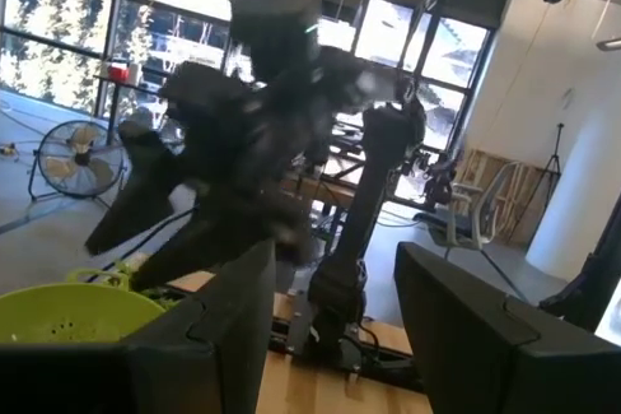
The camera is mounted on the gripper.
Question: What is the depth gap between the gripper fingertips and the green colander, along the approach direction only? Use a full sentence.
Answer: Moving straight along its axis, the tool tip reaches the level of the green colander after 7.5 inches.

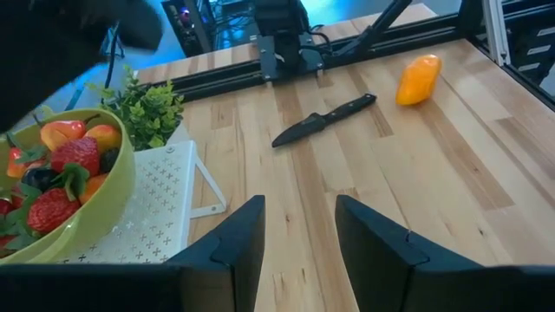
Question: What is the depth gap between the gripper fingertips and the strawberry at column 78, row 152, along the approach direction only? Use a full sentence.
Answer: Moving straight along its axis, the tool tip reaches the level of the strawberry at column 78, row 152 after 3.9 inches.

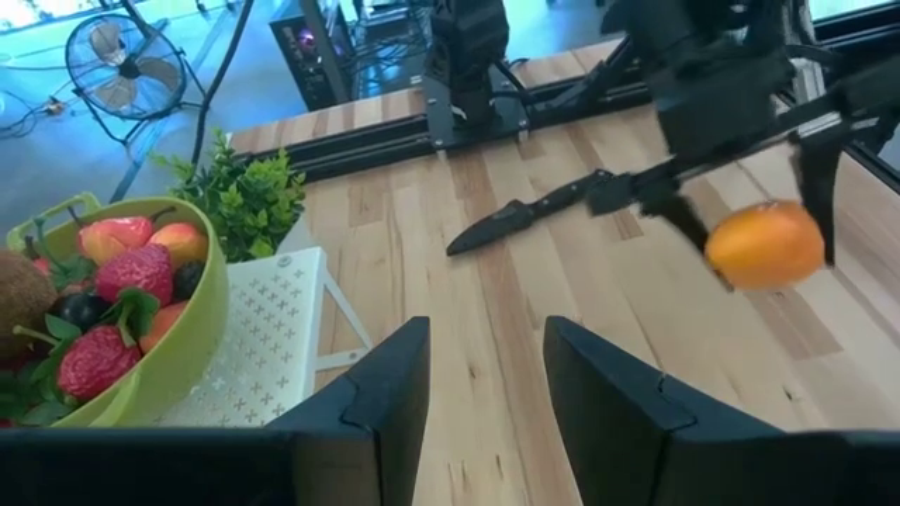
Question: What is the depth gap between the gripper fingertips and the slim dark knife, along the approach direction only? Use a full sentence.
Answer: Moving straight along its axis, the tool tip reaches the level of the slim dark knife after 14.3 inches.

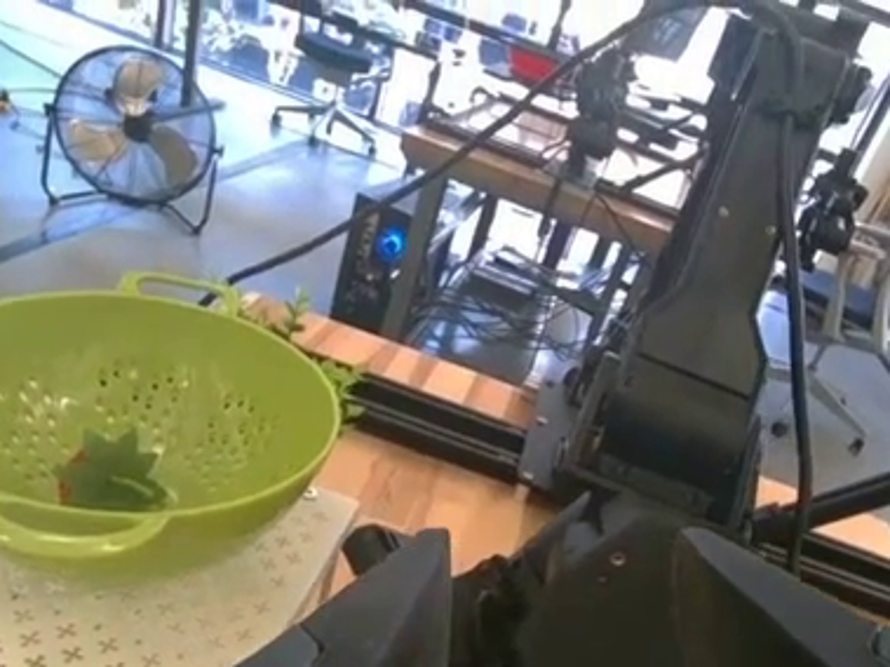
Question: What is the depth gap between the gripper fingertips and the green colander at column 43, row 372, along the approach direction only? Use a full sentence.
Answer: Moving straight along its axis, the tool tip reaches the level of the green colander after 8.1 inches.

